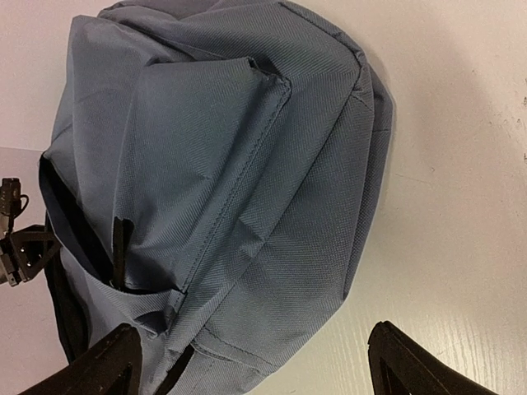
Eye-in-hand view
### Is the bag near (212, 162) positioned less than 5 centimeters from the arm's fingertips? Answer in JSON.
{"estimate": false}

